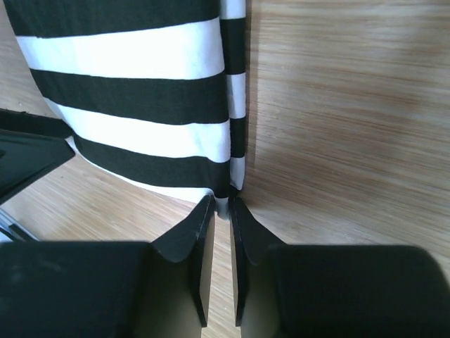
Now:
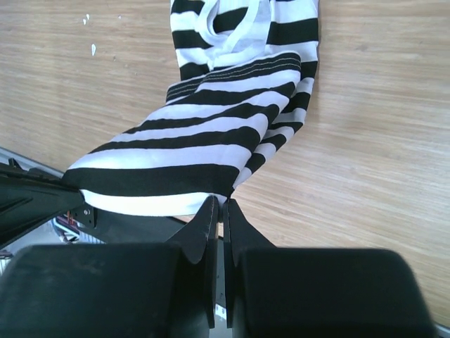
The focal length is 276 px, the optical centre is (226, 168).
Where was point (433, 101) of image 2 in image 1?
out of view
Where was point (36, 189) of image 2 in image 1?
moved
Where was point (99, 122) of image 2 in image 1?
[47, 208]
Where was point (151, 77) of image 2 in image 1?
[78, 187]
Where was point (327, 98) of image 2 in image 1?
hidden
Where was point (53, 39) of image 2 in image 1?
out of view
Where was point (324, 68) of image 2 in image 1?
hidden
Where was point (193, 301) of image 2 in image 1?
on the gripper
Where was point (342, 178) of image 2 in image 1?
out of view
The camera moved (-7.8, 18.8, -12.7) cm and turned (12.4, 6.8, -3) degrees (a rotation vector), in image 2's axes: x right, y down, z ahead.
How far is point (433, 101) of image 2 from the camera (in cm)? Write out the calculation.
In image 1: out of view, so can't triangulate
Estimated depth ≈ 23.1 cm
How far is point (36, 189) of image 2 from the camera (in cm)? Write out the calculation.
In image 1: it moved, so can't triangulate
Estimated depth ≈ 20.5 cm
